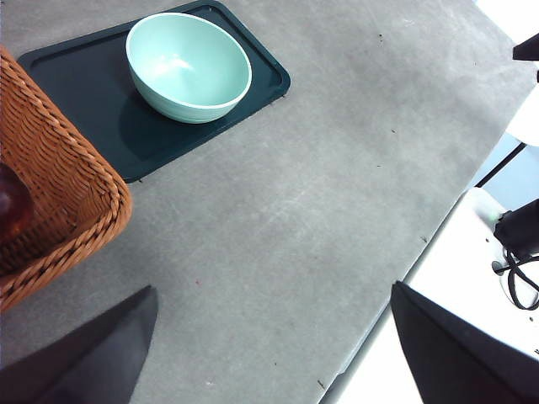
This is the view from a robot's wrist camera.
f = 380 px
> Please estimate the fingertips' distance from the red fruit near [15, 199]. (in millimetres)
223 millimetres
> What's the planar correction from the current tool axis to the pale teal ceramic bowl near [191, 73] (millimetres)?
96 millimetres to the left, 56 millimetres up
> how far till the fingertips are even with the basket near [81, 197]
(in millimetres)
176 millimetres
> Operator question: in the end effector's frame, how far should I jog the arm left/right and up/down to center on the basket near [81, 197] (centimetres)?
15.2 centimetres to the left, 3.0 centimetres down
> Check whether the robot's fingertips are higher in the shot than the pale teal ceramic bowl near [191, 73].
no
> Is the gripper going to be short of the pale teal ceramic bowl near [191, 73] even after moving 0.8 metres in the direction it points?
no
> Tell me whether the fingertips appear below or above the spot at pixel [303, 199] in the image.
below
